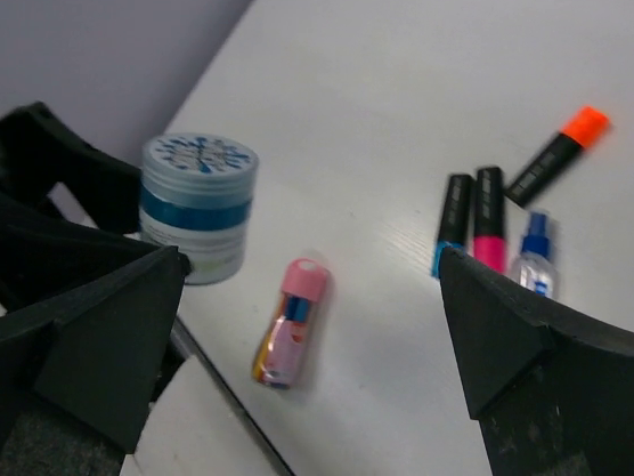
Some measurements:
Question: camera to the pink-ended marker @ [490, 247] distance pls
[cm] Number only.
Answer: 39.3

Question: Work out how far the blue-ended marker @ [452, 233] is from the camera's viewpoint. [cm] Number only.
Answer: 41.7

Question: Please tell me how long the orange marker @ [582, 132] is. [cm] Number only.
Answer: 10.4

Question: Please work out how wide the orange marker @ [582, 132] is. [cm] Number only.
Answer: 2.5

